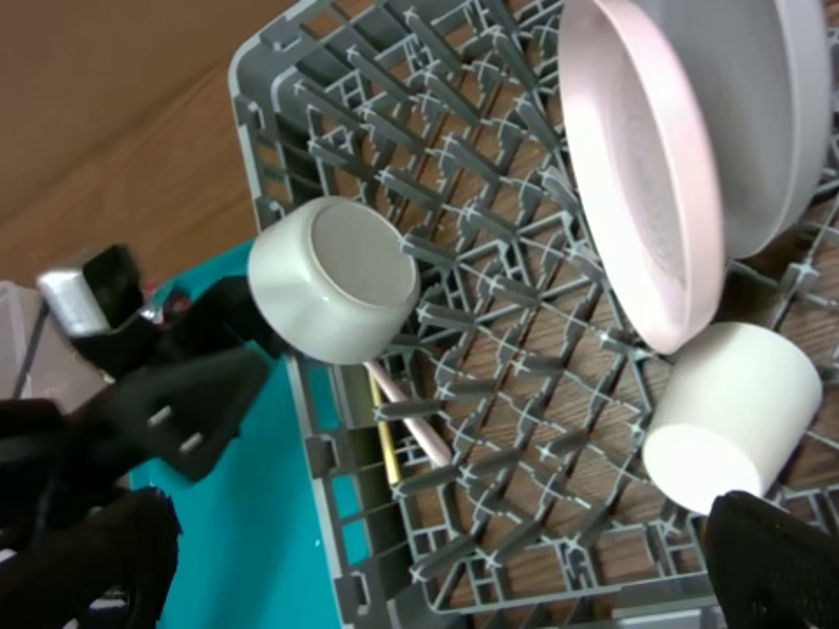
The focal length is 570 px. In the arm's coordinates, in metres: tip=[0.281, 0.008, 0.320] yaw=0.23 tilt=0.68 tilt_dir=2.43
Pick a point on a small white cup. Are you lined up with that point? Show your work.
Small white cup: pixel (743, 395)
Going straight down, the gripper lands at: (646, 408)
Error right in the picture ≈ 0.054 m
Error up in the picture ≈ 0.013 m
Picture right, in the arm's axes = (cos(yaw), sin(yaw)) = (cos(0.23), sin(0.23)) = (0.974, 0.228)
Picture up, in the arm's axes = (-sin(yaw), cos(yaw)) = (-0.228, 0.974)
Move = error right × picture right + error up × picture up = 0.054 × (0.974, 0.228) + 0.013 × (-0.228, 0.974) = (0.050, 0.025) m
Target = tip + move = (0.281, 0.008) + (0.050, 0.025) = (0.331, 0.033) m
Length of the move = √(0.050² + 0.025²) = 0.056 m
Lined up (within 0.02 m)? 0.056 ≥ 0.02, so no
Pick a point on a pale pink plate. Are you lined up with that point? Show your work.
Pale pink plate: pixel (642, 154)
Going straight down, the gripper lands at: (646, 408)
Error right in the picture ≈ 0.008 m
Error up in the picture ≈ 0.154 m
Picture right, in the arm's axes = (cos(yaw), sin(yaw)) = (cos(0.23), sin(0.23)) = (0.974, 0.228)
Picture up, in the arm's axes = (-sin(yaw), cos(yaw)) = (-0.228, 0.974)
Move = error right × picture right + error up × picture up = 0.008 × (0.974, 0.228) + 0.154 × (-0.228, 0.974) = (-0.027, 0.152) m
Target = tip + move = (0.281, 0.008) + (-0.027, 0.152) = (0.254, 0.160) m
Length of the move = √((-0.027)² + 0.152²) = 0.154 m
Lined up (within 0.02 m)? 0.154 ≥ 0.02, so no
